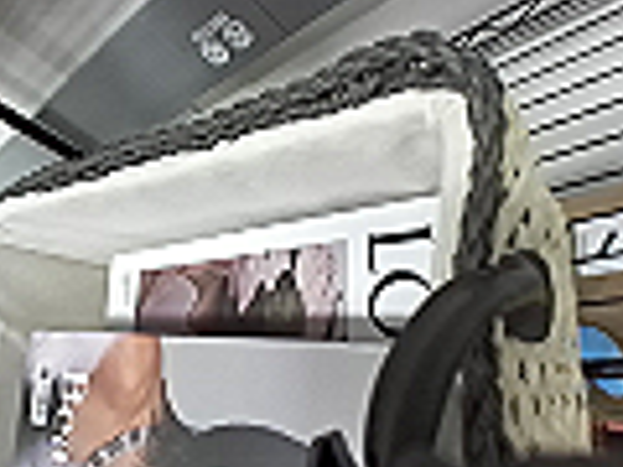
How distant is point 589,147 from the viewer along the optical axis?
2.018ft

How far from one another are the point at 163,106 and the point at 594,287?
0.60 meters

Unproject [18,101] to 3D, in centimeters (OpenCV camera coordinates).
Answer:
(-48.0, -21.7, 70.8)

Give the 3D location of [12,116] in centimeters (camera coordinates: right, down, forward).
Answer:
(-44.6, -17.5, 64.5)

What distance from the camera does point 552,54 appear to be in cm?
53.1

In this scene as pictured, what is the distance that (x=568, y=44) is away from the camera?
52.0 centimetres

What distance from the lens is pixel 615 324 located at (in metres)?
0.58

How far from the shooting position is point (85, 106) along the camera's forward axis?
25.79 inches

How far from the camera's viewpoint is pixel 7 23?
1.906 ft

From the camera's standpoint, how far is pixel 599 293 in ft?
1.86

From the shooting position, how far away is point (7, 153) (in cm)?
79.2

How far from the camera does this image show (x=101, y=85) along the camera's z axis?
24.06 inches

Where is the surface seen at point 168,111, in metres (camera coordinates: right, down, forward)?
(-0.202, -0.173, 0.629)

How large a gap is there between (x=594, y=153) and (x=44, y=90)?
0.80 m
